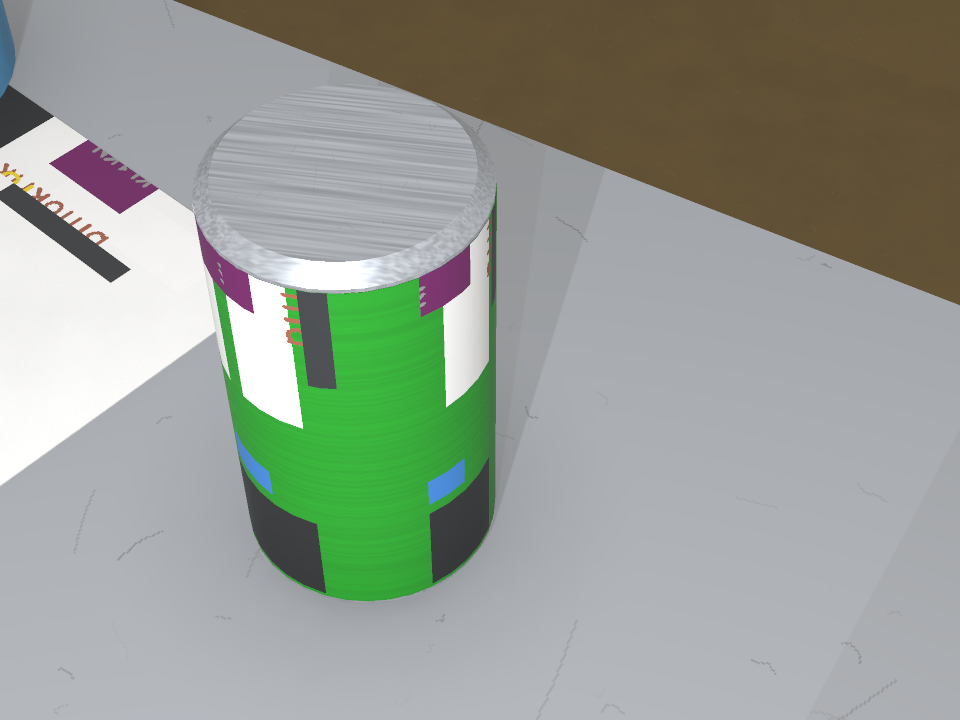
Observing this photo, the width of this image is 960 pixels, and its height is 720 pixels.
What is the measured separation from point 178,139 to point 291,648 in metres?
0.206

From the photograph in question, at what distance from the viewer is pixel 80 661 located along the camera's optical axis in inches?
15.94

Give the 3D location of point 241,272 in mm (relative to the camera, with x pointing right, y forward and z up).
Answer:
(-49, 333, 18)

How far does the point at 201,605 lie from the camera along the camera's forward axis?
416 millimetres

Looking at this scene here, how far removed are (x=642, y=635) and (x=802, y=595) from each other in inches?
1.73

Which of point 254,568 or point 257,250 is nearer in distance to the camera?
point 257,250

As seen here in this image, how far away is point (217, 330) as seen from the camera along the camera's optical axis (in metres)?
0.365

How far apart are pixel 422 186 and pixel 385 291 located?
0.027 metres

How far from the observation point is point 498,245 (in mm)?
506

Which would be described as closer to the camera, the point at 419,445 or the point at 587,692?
the point at 419,445

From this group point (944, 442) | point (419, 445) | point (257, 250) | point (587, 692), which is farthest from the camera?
point (944, 442)

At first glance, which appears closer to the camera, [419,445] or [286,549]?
[419,445]

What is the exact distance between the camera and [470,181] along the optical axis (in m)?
0.343

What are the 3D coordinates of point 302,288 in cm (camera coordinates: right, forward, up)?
(-3.6, 32.8, 1.5)

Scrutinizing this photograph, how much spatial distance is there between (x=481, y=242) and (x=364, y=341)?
3.3cm

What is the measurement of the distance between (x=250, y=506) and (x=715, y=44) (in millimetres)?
1430

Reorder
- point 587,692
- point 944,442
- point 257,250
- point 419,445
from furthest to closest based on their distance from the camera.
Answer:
1. point 944,442
2. point 587,692
3. point 419,445
4. point 257,250

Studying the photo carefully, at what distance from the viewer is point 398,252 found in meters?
0.329

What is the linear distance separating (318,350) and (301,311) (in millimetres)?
12

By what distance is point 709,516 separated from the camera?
43.4 cm

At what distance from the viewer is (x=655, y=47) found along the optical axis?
1.751 meters

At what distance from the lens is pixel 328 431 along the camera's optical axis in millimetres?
361

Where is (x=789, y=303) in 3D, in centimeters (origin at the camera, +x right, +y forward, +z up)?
(9.4, 48.8, 1.7)
